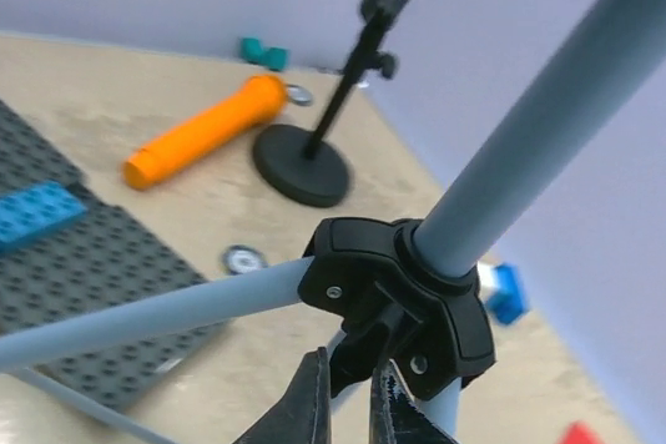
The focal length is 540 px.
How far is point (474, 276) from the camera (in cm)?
14.7
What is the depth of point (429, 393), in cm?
14.7
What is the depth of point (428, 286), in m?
0.14
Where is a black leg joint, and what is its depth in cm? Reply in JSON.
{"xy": [412, 313], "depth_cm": 14.1}
